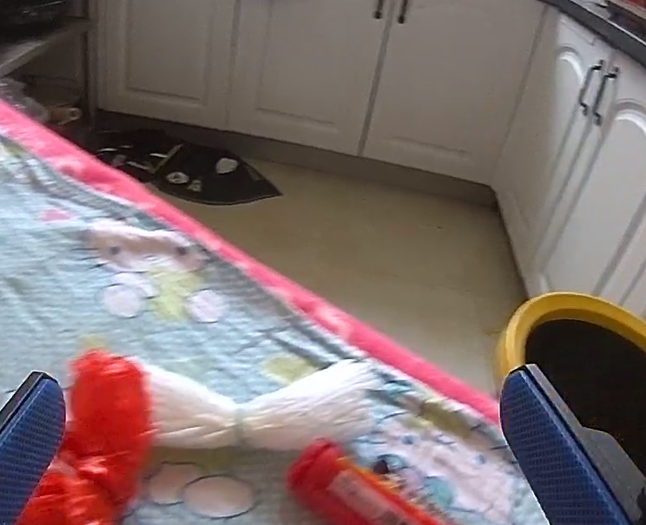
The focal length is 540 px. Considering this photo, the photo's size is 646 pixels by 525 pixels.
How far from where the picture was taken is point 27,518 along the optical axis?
0.568 ft

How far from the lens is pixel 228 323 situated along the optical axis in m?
0.348

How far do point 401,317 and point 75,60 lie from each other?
46.57 inches

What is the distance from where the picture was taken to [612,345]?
1.706 ft

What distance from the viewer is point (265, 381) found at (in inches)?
12.50

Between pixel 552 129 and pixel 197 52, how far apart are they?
98.2 cm

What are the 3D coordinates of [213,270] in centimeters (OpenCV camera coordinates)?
(-7.8, 0.6, 37.8)

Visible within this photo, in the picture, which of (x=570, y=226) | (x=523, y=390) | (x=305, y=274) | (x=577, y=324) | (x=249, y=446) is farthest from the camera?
(x=305, y=274)

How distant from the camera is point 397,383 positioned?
0.330m

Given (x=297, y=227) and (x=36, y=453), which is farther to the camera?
(x=297, y=227)

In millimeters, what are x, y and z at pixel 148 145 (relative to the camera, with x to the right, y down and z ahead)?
(-525, -355, 1537)

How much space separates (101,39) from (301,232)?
83.9 centimetres

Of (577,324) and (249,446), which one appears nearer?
(249,446)

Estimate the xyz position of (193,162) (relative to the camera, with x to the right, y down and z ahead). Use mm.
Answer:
(-381, -294, 1529)

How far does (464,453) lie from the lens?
0.300m

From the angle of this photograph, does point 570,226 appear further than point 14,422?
Yes

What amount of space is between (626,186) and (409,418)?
74.1cm

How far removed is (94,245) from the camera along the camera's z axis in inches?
14.38

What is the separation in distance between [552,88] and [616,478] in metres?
1.317

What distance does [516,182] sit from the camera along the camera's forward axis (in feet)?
4.552

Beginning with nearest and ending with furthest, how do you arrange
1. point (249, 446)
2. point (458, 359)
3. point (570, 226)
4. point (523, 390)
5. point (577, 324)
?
1. point (523, 390)
2. point (249, 446)
3. point (577, 324)
4. point (570, 226)
5. point (458, 359)

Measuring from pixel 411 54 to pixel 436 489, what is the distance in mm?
1305

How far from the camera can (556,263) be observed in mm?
1078
